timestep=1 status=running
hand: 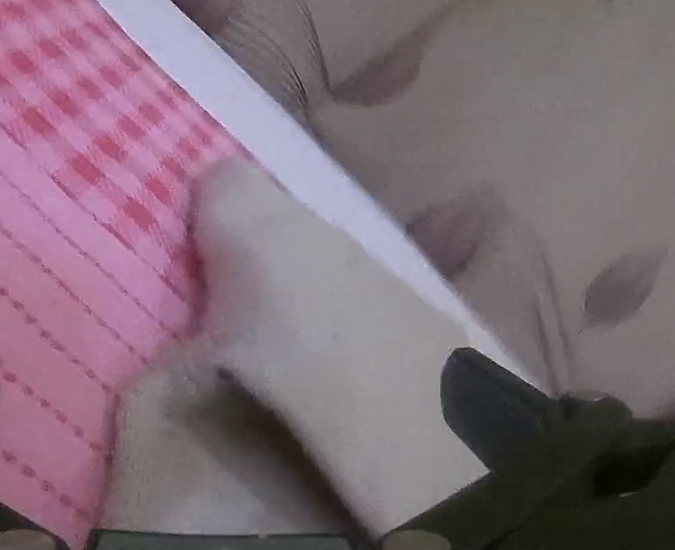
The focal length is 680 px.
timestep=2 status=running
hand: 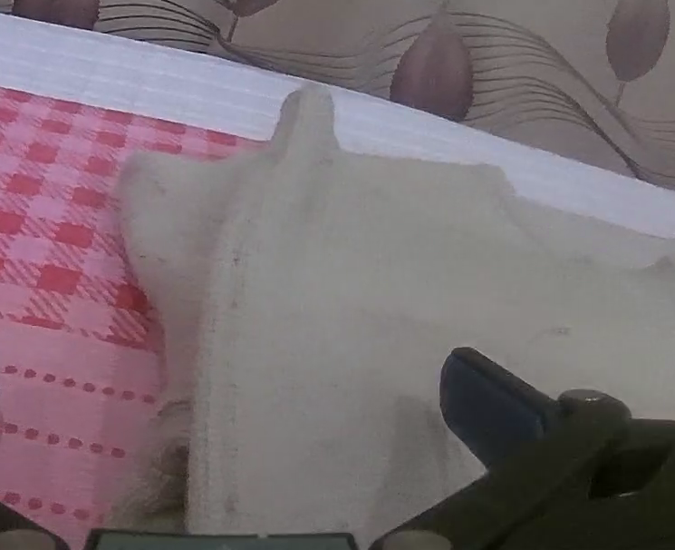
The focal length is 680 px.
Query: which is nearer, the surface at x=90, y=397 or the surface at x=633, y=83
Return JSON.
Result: {"answer": "surface at x=90, y=397"}
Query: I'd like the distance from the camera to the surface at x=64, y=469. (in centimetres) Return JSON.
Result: {"answer_cm": 15.2}
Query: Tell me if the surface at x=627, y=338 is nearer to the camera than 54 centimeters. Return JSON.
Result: {"answer": true}
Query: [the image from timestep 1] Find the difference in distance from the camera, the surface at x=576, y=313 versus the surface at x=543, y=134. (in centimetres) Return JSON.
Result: {"answer_cm": 7.1}
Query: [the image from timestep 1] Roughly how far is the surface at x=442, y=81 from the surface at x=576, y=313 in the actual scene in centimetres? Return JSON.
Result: {"answer_cm": 22.5}
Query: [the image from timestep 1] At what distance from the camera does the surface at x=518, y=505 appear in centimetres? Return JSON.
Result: {"answer_cm": 7.2}
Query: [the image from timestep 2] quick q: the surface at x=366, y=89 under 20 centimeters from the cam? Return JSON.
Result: {"answer": false}
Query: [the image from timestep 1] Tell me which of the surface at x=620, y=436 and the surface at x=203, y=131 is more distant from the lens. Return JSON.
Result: {"answer": "surface at x=203, y=131"}
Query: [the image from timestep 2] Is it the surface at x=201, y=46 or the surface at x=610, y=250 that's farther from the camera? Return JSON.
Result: {"answer": "surface at x=201, y=46"}
